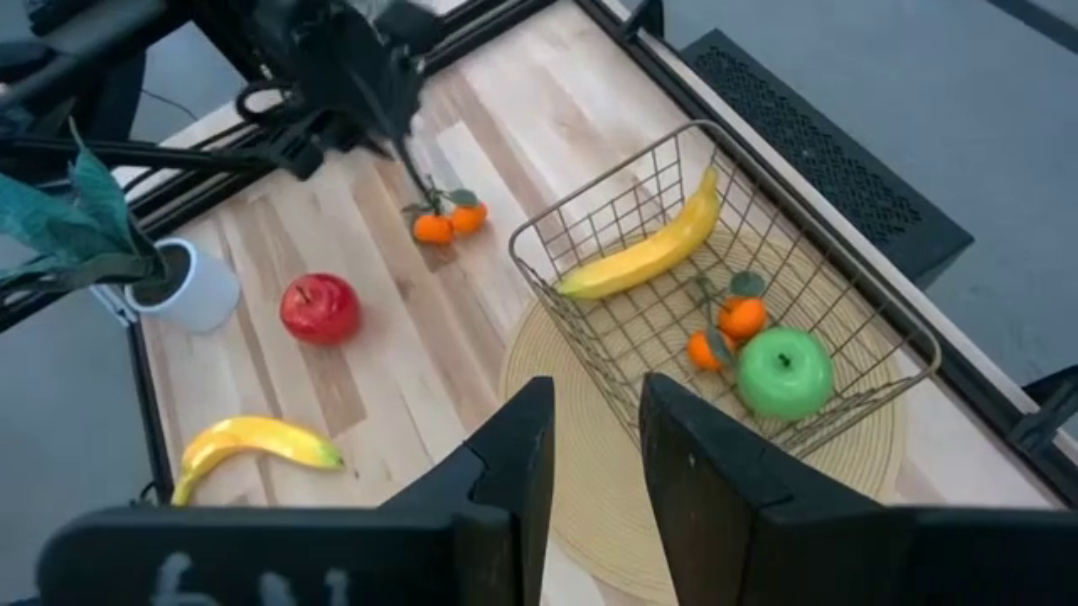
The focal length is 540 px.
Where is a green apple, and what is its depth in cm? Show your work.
Location: (784, 362)
Edges: (785, 329), (785, 419)
Span in pixels = 419 − 329 = 90 px
Actual span ≈ 7.7 cm
Distance = focal length × actual span ÷ span in pixels = 540 × 7.7 ÷ 90 = 46.2 cm
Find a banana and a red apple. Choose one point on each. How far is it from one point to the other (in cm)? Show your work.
Banana: pixel (612, 275), depth ≈ 54.8 cm
Red apple: pixel (320, 302), depth ≈ 58.0 cm
Gap across the image ≈ 30.9 cm
Depth gap = 58.0 − 54.8 = 3.2 cm
Distance = √(gap across the image² + depth gap²) = √(30.9² + 3.2²) = 31.1 cm
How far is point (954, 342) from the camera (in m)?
0.485
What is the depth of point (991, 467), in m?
0.452
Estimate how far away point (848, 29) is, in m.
1.741
